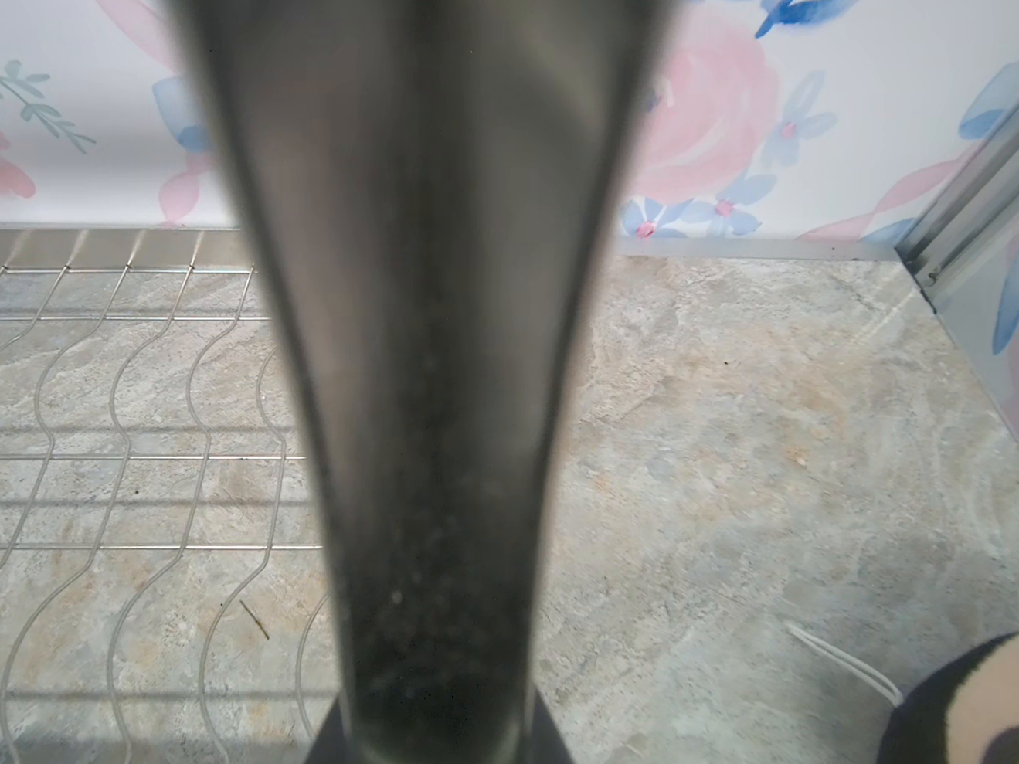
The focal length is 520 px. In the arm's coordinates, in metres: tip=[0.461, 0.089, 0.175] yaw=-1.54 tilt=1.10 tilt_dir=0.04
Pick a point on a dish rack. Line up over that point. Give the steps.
Dish rack: at (35, 633)
Where the gripper would land: (436, 745)
Error right in the image ≈ -0.190 m
Error up in the image ≈ 0.043 m
Image right, in the arm's axes = (cos(yaw), sin(yaw)) = (cos(-1.54), sin(-1.54)) = (0.031, -1.000)
Image up, in the arm's axes = (-sin(yaw), cos(yaw)) = (1.000, 0.031)
Move = error right × image right + error up × image up = -0.190 × (0.031, -1.000) + 0.043 × (1.000, 0.031) = (0.037, 0.191) m
Goal = tip + move = (0.461, 0.089) + (0.037, 0.191) = (0.498, 0.280) m
Distance to move = √(0.037² + 0.191²) = 0.195 m
Lined up before moving (within 0.02 m)? 0.195 ≥ 0.02, so no
